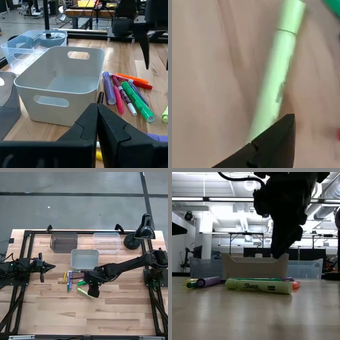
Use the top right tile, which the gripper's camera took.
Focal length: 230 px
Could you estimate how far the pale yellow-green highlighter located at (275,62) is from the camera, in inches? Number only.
6.4

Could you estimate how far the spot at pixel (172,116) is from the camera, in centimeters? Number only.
21.6

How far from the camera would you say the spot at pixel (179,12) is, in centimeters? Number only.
21.3

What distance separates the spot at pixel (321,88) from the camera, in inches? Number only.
6.5

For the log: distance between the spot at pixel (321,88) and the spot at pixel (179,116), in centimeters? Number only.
12.5

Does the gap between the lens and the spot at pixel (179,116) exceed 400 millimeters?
nope

